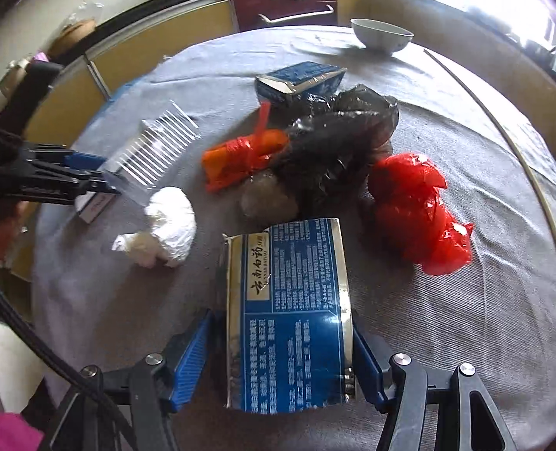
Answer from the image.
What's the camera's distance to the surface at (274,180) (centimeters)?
12.7
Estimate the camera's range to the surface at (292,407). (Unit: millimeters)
74
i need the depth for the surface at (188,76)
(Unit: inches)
12.2
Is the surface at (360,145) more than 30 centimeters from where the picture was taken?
no
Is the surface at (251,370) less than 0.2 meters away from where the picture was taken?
yes
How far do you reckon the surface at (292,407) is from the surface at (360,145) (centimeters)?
13.1
